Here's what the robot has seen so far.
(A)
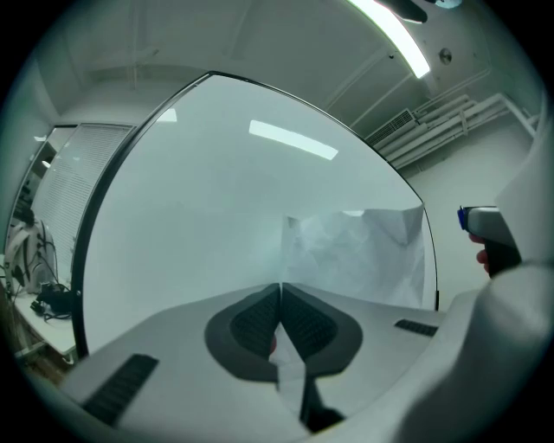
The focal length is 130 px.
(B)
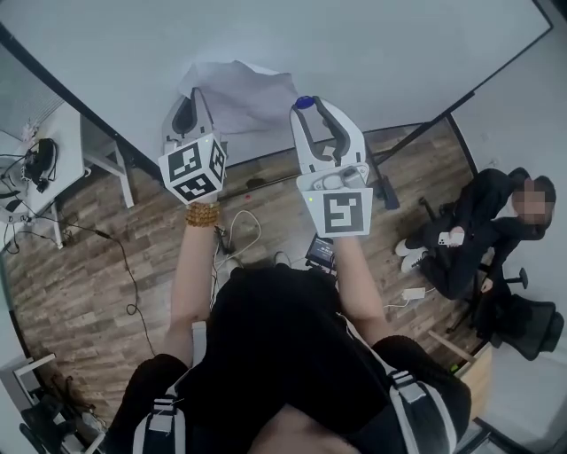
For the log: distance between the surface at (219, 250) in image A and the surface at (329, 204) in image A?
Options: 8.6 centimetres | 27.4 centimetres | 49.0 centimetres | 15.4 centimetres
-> 15.4 centimetres
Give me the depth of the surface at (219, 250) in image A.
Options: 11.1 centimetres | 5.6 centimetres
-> 11.1 centimetres
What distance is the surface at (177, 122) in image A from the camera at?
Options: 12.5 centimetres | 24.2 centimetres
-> 12.5 centimetres
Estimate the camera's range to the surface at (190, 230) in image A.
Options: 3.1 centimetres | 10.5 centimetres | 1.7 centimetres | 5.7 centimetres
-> 10.5 centimetres
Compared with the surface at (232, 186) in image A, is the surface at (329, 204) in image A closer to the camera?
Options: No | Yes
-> No
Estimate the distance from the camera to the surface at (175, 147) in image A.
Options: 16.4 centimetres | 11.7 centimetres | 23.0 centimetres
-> 11.7 centimetres
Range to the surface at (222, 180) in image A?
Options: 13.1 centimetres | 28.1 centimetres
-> 13.1 centimetres
